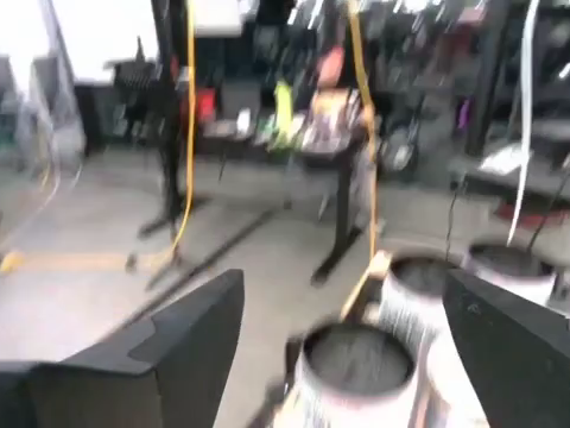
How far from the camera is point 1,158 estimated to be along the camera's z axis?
12.870 ft

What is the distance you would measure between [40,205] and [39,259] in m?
0.96

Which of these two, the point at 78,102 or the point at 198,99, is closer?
the point at 198,99

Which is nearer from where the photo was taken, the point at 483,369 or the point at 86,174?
the point at 483,369

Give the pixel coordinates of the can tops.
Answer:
[356, 356]

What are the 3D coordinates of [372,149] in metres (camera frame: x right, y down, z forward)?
(0.560, -0.413, 2.431)

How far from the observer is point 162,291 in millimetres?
2148

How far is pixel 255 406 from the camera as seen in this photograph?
1465 millimetres

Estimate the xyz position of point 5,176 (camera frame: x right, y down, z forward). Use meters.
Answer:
(-2.698, -0.361, 3.841)

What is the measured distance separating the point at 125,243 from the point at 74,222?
59.3 cm

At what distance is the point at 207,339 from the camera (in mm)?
78

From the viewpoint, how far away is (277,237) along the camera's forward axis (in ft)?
8.71

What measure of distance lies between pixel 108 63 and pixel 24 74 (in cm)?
203.6

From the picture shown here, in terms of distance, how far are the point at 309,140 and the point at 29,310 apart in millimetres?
1689

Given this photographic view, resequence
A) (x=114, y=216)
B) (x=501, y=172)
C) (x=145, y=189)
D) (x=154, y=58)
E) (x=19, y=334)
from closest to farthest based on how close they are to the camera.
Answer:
(x=501, y=172) < (x=19, y=334) < (x=154, y=58) < (x=114, y=216) < (x=145, y=189)

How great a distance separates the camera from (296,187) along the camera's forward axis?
3424mm

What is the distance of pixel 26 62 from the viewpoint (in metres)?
3.71

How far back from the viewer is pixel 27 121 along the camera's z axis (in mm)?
3730
